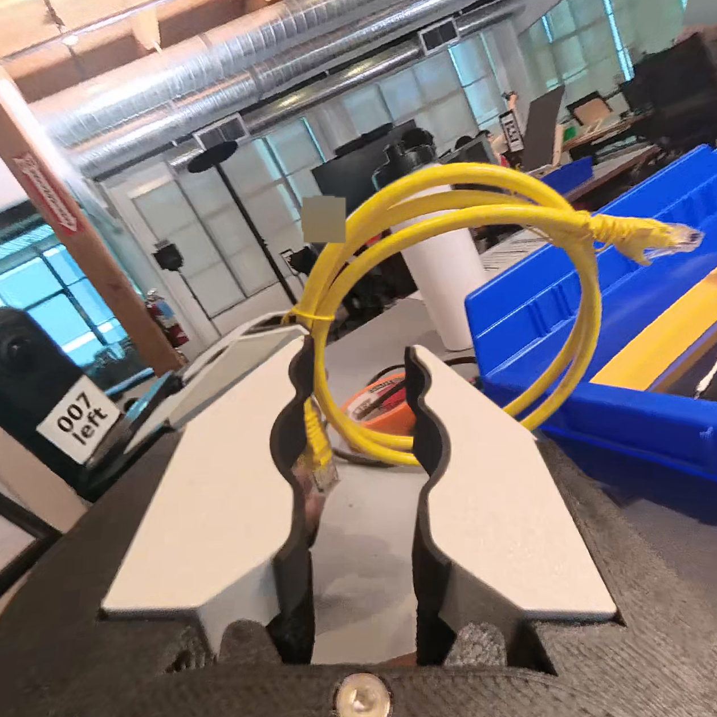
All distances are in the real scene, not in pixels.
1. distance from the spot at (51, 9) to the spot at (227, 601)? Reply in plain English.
Taking depth into account, the spot at (51, 9) and the spot at (227, 601) are 510.7 centimeters apart.
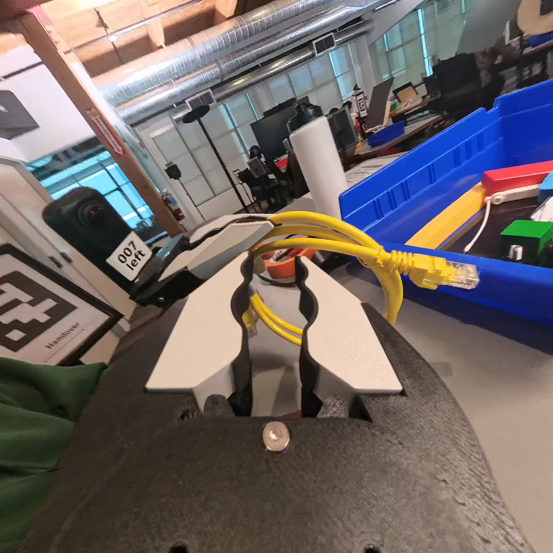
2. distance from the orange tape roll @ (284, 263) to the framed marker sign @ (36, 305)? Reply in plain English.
Taking depth into account, the orange tape roll @ (284, 263) and the framed marker sign @ (36, 305) are 58.5 centimeters apart.
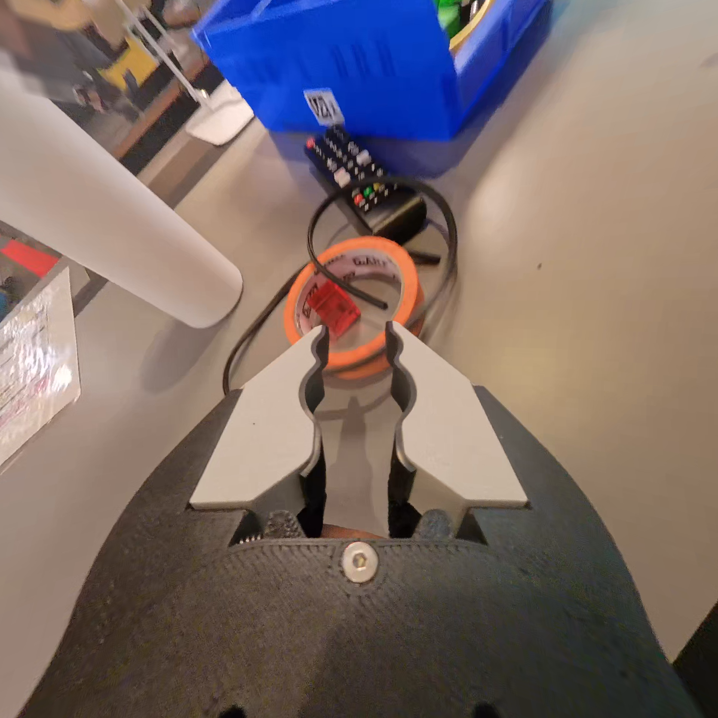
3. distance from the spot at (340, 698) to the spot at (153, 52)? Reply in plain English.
Taking depth into account, the spot at (340, 698) and the spot at (153, 52) are 214.5 centimeters apart.
